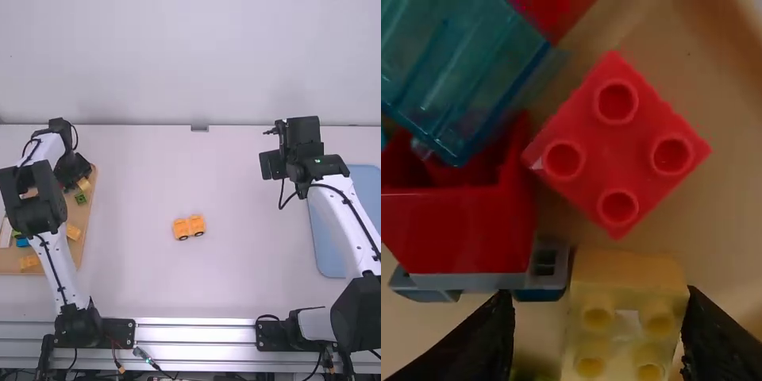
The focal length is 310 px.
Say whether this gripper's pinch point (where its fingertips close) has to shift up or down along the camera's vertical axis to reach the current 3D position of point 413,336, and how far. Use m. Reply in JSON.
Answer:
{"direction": "down", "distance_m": 0.020}

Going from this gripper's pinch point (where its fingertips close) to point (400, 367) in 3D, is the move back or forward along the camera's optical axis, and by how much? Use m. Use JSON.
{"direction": "forward", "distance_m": 0.032}

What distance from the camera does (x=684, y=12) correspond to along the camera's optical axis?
7.7 centimetres

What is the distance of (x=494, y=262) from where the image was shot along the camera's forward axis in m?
0.074

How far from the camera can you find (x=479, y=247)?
71mm

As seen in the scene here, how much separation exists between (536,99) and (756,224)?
0.250ft

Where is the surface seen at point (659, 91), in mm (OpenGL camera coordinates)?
(24, 27, -84)

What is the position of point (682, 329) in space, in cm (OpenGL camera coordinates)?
(3.3, -4.2, -9.0)

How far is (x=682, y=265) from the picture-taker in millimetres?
100

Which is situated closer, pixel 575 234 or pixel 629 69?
pixel 629 69

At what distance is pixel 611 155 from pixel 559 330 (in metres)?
0.073

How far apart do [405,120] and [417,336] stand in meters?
0.093

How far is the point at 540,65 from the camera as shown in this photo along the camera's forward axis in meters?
0.065

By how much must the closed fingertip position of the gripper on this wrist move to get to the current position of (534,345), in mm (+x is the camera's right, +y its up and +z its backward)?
(-20, -22, -21)

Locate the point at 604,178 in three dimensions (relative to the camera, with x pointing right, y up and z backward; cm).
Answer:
(0.8, 0.3, -7.2)

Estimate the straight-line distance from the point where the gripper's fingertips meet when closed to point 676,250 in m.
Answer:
0.032

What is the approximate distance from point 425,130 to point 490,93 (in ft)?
0.050

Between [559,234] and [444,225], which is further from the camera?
[559,234]

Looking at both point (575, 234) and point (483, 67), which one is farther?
point (575, 234)

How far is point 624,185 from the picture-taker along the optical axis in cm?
7.2

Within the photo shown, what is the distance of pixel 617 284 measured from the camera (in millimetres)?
83

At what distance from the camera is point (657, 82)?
83 millimetres

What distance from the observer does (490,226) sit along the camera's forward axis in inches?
2.65
